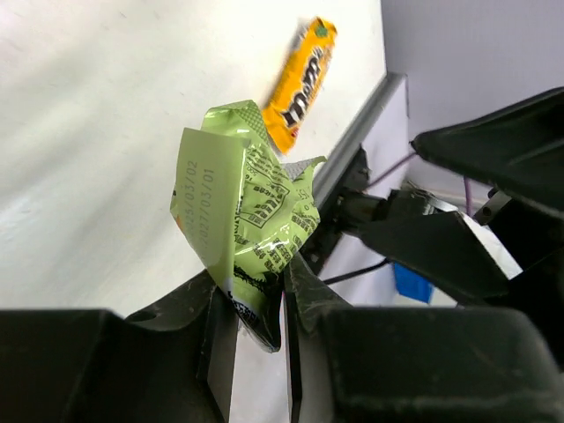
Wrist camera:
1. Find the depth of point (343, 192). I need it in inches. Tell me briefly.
19.1 inches or so.
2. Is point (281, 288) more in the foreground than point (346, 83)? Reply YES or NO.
YES.
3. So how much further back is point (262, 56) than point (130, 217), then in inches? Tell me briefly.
Approximately 2.7 inches.
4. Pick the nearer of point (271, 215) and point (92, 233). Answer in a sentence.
Point (271, 215) sits closer.
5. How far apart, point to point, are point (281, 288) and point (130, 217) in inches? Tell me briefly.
About 6.8 inches.
